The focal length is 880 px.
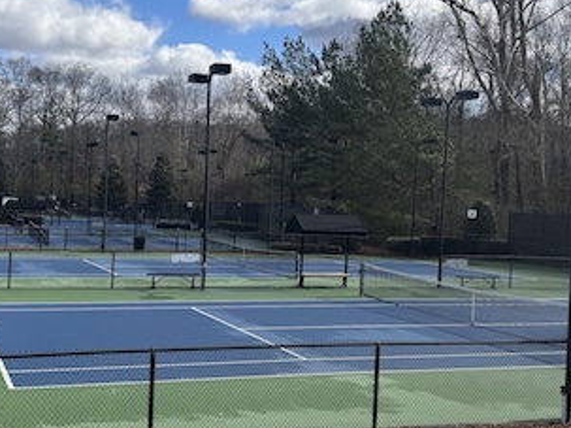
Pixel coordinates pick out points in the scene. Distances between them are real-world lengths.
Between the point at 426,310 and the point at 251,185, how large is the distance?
172 feet

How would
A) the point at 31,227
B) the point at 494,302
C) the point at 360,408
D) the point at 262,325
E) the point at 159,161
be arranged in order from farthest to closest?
1. the point at 159,161
2. the point at 31,227
3. the point at 494,302
4. the point at 262,325
5. the point at 360,408

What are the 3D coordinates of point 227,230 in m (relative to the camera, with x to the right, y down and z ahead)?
(-3.84, 1.13, 57.96)

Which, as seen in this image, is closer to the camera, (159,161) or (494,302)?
(494,302)

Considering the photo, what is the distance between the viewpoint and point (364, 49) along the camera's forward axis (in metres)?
51.3

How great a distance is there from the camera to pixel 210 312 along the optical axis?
21.7 meters

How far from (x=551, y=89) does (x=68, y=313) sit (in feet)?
136

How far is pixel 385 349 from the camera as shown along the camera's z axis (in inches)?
652

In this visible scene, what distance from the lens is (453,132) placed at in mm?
56598

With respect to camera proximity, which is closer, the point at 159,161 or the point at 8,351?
the point at 8,351

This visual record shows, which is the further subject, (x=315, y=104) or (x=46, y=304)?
(x=315, y=104)

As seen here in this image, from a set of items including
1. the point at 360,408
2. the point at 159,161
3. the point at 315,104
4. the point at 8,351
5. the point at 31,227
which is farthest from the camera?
the point at 159,161

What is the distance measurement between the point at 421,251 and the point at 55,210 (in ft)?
97.6

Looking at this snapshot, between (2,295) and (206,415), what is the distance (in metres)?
14.4

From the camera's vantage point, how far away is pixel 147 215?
7263 cm

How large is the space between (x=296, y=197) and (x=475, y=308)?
3170cm

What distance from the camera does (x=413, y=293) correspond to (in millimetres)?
27541

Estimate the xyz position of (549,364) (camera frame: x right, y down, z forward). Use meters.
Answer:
(4.72, 2.70, 15.54)

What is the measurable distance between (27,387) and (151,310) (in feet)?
30.4

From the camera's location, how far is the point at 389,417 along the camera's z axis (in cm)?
1145

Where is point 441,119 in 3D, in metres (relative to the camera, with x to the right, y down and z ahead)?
(10.20, -6.13, 56.97)

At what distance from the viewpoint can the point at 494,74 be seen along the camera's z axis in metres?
52.0

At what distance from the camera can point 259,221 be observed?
181 ft
